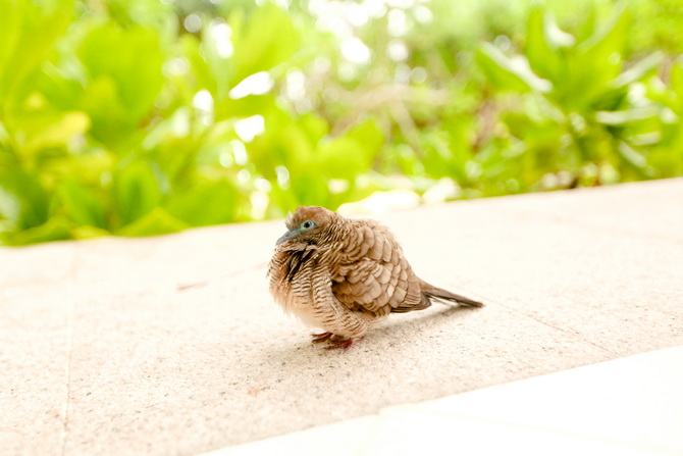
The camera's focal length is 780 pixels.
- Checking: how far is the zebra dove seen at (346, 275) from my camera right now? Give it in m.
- Its depth is about 0.603 m.
